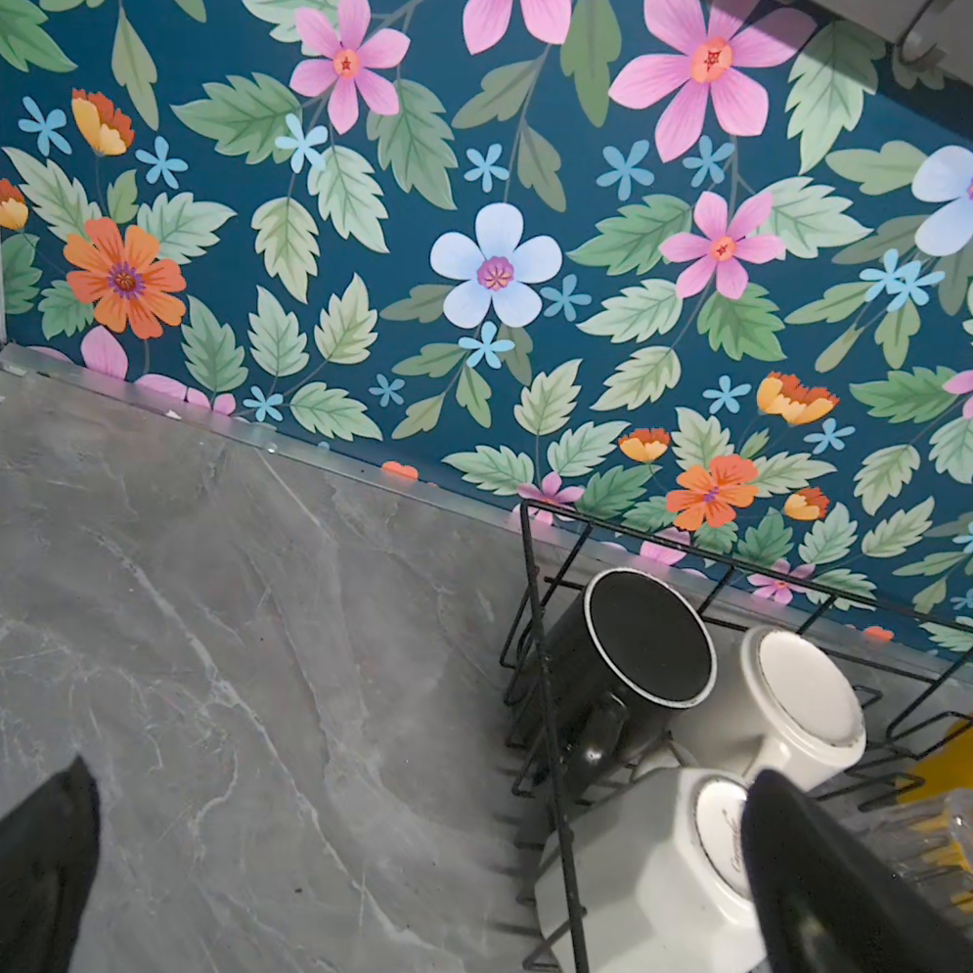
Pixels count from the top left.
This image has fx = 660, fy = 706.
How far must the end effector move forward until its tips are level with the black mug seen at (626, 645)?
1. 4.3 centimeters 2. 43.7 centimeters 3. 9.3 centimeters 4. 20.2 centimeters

4

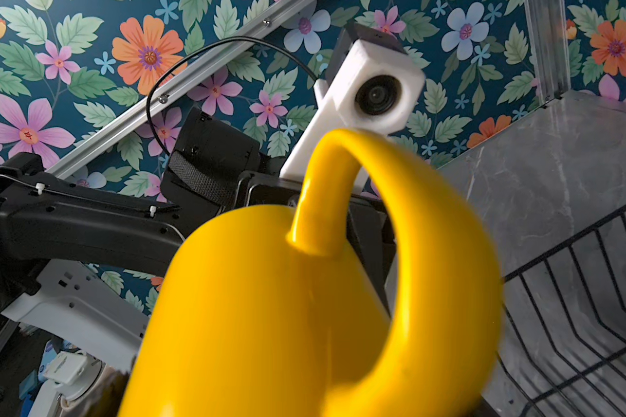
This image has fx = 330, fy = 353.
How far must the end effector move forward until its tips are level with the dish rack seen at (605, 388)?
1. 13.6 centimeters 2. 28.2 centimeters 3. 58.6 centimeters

1

